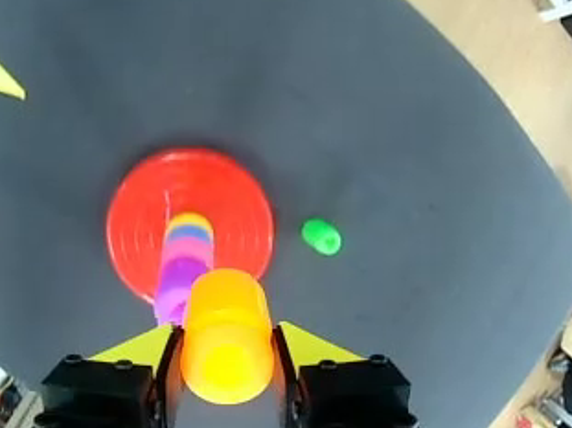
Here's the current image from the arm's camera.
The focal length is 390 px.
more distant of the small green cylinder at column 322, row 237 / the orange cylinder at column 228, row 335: The small green cylinder
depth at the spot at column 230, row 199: 0.376 m
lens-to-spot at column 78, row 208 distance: 0.367 m
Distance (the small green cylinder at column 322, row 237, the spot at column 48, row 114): 0.309 m
